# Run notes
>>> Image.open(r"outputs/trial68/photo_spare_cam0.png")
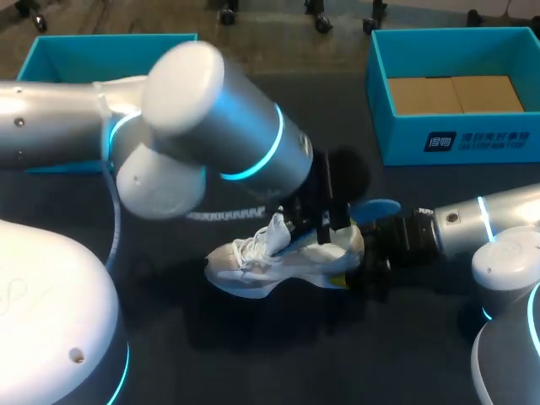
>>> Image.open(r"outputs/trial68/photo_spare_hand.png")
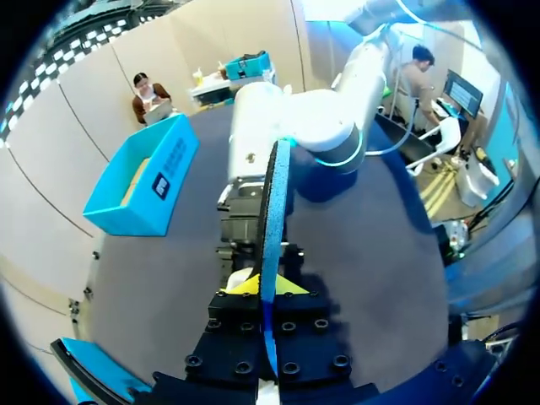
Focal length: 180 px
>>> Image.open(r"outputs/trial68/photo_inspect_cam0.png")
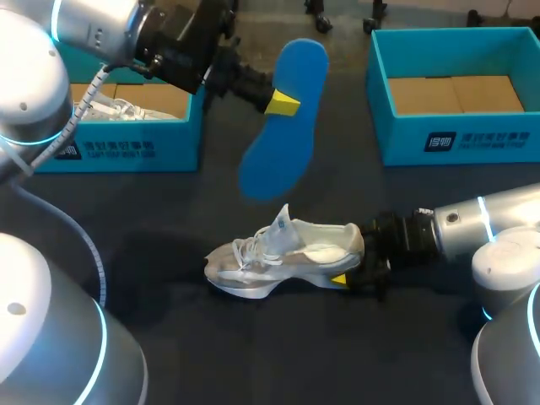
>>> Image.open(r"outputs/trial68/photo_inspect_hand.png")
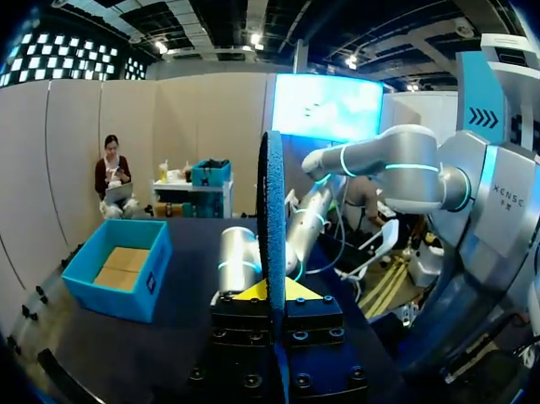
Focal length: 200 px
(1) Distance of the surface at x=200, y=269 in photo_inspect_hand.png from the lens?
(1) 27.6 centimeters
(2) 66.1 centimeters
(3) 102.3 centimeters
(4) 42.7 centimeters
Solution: 2
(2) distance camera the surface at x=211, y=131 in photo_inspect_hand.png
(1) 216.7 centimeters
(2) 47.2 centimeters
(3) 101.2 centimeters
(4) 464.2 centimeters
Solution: 1
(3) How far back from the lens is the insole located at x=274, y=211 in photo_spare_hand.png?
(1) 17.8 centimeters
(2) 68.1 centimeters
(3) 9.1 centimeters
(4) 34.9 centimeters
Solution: 3
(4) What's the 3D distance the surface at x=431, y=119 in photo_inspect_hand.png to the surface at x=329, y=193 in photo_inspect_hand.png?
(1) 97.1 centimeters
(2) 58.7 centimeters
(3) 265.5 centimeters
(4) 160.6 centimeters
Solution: 3
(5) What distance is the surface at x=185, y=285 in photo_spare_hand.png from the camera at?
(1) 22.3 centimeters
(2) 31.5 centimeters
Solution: 2
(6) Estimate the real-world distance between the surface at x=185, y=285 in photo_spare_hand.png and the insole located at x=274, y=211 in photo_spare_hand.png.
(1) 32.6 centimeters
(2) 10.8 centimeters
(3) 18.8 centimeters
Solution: 1
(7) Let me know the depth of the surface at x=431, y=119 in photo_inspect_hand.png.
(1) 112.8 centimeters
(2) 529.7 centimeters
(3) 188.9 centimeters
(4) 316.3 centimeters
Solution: 3
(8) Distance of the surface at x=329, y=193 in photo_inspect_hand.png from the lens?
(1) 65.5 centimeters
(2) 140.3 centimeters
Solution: 1
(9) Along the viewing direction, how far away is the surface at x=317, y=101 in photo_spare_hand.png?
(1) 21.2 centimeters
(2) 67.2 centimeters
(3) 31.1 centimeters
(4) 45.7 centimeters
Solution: 1
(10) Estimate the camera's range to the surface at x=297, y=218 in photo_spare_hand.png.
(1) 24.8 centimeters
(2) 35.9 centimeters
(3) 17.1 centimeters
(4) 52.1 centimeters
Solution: 2
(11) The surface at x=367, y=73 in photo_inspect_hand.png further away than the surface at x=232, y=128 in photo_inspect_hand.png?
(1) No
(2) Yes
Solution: 2
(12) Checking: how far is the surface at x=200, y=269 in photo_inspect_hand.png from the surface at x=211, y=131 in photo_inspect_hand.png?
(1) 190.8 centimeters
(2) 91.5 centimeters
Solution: 1
